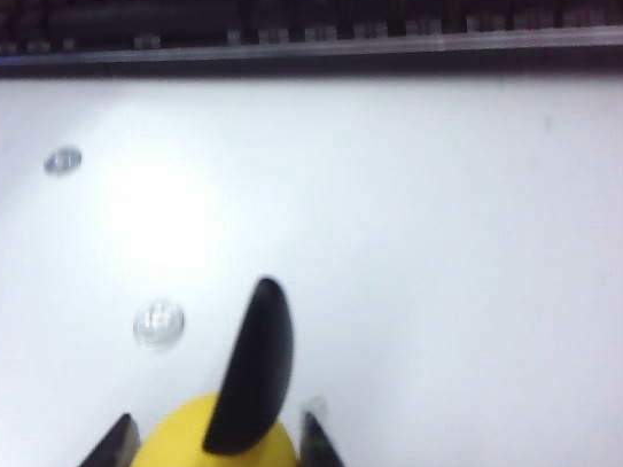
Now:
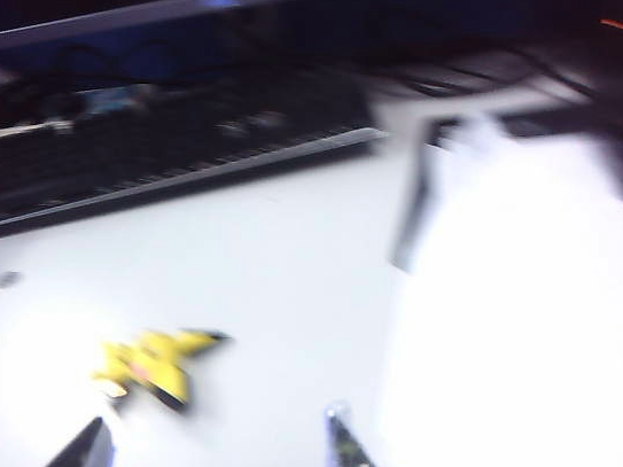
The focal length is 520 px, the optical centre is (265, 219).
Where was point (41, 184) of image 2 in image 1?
[137, 5]
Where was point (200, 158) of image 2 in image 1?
[423, 13]
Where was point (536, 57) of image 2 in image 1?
out of view
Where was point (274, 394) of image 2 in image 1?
out of view
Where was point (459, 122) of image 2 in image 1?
out of view
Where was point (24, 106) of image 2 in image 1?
out of view
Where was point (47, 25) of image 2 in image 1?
out of view
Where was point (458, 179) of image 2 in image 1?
out of view
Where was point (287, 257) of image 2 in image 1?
[587, 279]
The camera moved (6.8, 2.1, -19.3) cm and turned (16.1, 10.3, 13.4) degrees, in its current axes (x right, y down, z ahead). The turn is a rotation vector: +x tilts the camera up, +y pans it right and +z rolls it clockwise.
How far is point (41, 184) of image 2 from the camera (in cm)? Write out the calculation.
In image 1: (137, 5)
Lens distortion: small
With the camera's turn undone = (137, 5) rotated by (-16.1, -10.3, -13.4) degrees = (14, 198)
Parallax in x = 14 - 41 = -27 px
Pixels from centre = 14 - 265 = -251 px
Depth = (focal length * move right - pixels from centre * move ahead) / parallax = (520 * 6.8 - (-251) * (-19.3)) / (-27) = (3536 - 4844.3) / (-27) = -1308.3 / (-27) = 48.5 cm
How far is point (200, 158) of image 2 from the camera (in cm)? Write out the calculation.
In image 1: (423, 13)
Lens distortion: small
With the camera's turn undone = (423, 13) rotated by (-16.1, -10.3, -13.4) degrees = (288, 154)
Parallax in x = 288 - 200 = 88 px
Pixels from centre = 288 - 265 = 23 px
Depth = (focal length * move right - pixels from centre * move ahead) / parallax = (520 * 6.8 - 23 * (-19.3)) / 88 = (3536 - (-443.9)) / 88 = 3979.9 / 88 = 45.2 cm
